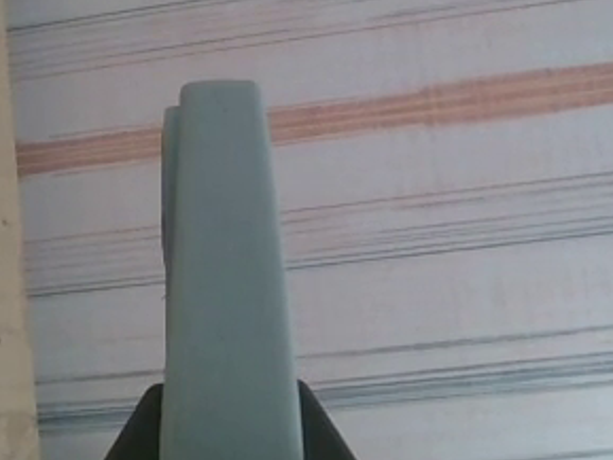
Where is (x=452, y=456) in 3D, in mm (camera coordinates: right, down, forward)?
(114, 179, 700)

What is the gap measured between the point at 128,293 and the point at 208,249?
2.085 feet

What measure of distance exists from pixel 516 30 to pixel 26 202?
0.44 m

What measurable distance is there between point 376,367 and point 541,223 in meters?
0.18

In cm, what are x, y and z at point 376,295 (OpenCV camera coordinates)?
(5.6, 5.2, 70.1)

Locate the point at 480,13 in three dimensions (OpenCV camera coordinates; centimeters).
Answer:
(14.5, -18.1, 69.6)

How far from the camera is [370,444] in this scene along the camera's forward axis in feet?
2.31

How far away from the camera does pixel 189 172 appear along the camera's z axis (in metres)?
0.10

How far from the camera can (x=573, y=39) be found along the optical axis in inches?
27.33

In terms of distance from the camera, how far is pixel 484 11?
2.282 feet

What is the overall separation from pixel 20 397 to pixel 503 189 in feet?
1.36

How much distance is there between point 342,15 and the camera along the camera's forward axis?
699mm

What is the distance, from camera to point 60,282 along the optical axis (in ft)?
2.32

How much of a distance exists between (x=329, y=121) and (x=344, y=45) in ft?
0.22

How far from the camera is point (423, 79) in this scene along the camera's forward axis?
2.289 feet

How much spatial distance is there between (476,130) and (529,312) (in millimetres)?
152

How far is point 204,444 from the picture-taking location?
7.4cm

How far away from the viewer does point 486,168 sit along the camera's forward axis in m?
0.70
